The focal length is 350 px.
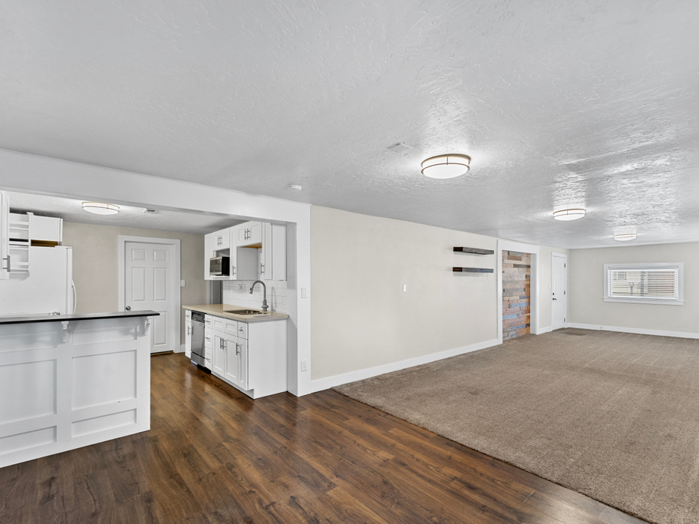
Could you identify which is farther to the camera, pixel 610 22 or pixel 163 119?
pixel 163 119

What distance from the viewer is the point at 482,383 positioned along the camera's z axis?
185 inches

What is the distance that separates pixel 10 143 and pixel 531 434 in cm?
460

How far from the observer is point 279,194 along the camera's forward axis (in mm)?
3778

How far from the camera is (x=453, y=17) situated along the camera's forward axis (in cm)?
123

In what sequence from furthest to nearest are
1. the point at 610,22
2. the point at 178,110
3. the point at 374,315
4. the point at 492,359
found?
the point at 492,359, the point at 374,315, the point at 178,110, the point at 610,22

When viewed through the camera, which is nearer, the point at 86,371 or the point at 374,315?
the point at 86,371

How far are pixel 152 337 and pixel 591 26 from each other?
6776 millimetres

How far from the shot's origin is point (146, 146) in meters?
2.37

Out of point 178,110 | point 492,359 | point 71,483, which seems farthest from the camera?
point 492,359

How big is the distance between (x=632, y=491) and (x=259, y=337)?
344 centimetres

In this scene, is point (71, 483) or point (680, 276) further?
point (680, 276)

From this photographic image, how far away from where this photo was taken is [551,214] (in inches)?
191

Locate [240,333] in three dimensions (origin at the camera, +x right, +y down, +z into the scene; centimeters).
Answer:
(-130, 85, 417)

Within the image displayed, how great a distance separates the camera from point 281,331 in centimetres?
430

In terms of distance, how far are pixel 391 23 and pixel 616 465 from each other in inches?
131

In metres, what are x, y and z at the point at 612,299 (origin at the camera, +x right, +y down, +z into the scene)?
(6.85, 0.98, 9.39)

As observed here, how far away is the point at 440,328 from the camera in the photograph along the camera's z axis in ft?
19.9

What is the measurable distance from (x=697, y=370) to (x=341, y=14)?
7195 mm

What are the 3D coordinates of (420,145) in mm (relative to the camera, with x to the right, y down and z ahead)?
(474, -780, 2377)

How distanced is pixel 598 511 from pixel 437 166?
2407 millimetres

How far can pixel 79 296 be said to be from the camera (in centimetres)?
535

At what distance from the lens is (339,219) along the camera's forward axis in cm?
464
